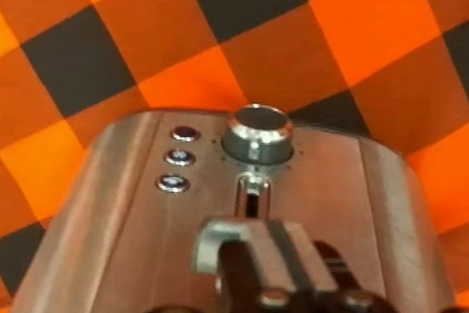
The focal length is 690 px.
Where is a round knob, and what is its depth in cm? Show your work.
Pixel: (258, 145)
Endpoints: (224, 134), (291, 134)
Size in pixels = 291 - 224 = 67 px
Actual size: about 2.4 cm
Distance = focal length * actual size / size in pixels = 690 * 2.4 / 67 = 24.7 cm
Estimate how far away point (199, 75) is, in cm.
30.3
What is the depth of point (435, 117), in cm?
28.8
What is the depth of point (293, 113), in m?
0.301
